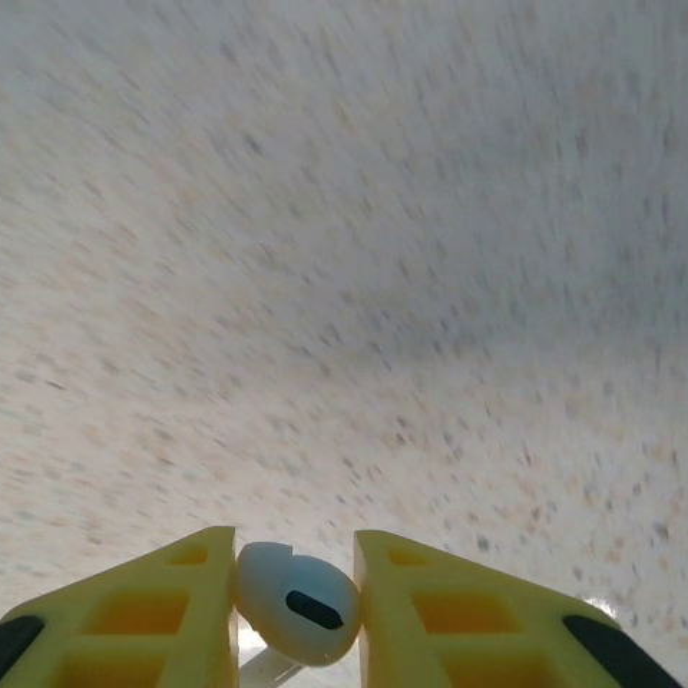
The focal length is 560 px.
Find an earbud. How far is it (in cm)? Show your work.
Position in the image: (303, 605)
Edges: (271, 648), (316, 558)
Size in the image = √((316 − 271)² + (648 − 558)²) = 101 px
Physical size ≈ 1.4 cm
Distance = focal length × physical size / size in the image = 560 × 1.4 / 101 = 7.8 cm
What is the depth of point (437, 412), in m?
0.17
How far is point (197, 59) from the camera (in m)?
0.18
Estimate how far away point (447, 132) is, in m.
0.17
